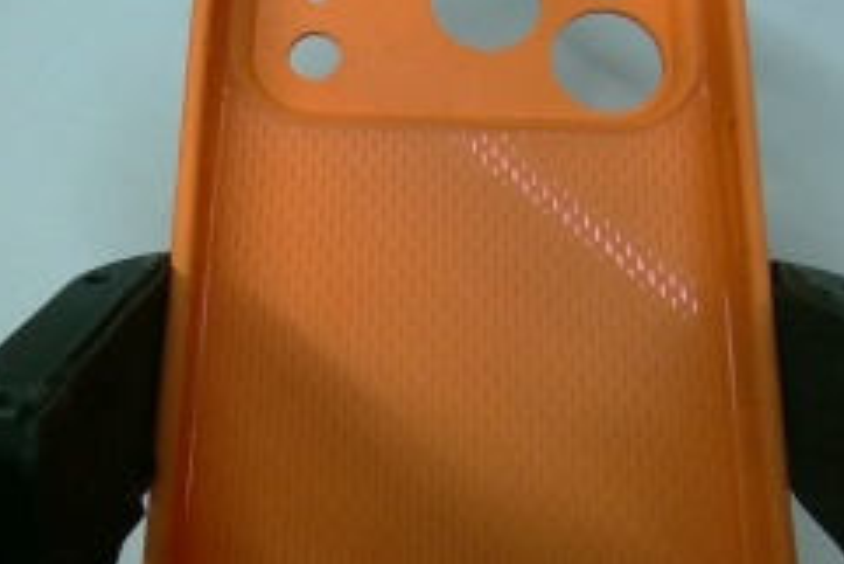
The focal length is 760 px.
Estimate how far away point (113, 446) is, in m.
0.072
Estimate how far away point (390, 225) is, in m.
0.092
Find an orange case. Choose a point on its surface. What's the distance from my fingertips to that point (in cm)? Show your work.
Where the fingertips would meet: pixel (448, 300), depth ~ 11.2 cm
Orange case: pixel (474, 478), depth ~ 8.5 cm
Ahead = object depth - fingertip depth = 8.5 - 11.2 = -2.7 cm
Right of the fingertips ~ 0.1 cm
Down from the fingertips ~ 1.8 cm
Total distance = sqrt(ahead**2 + right**2 + down**2) = sqrt((-2.7)**2 + 0.1**2 + 1.8**2) = 3.2 cm
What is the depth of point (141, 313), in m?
0.078
